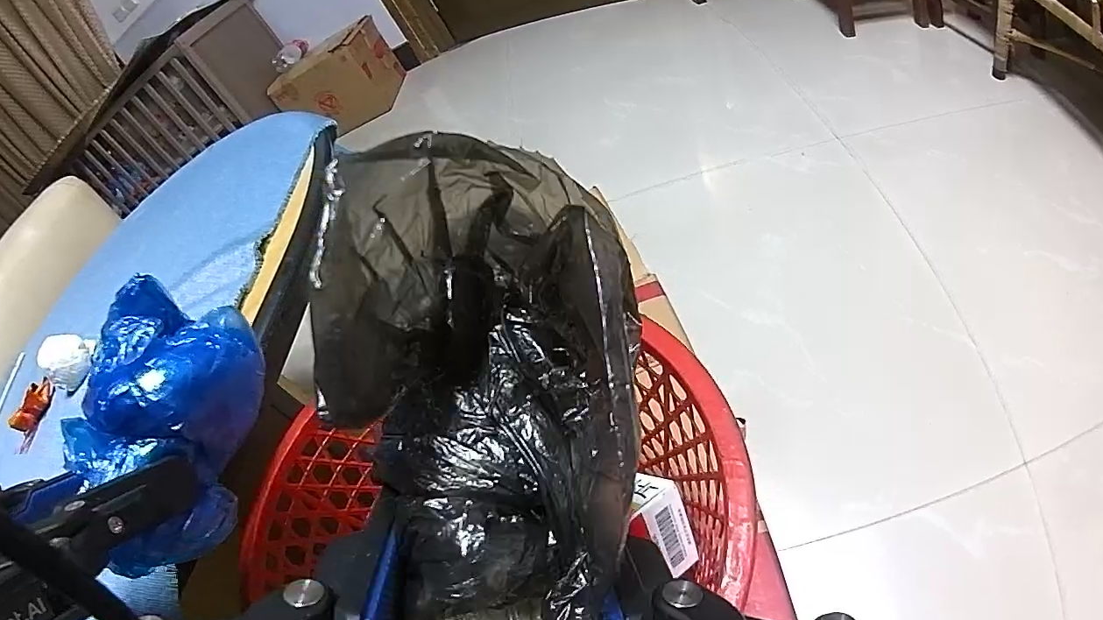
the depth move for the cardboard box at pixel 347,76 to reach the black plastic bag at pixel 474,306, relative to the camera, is closer
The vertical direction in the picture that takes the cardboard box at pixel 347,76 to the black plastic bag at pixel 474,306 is down.
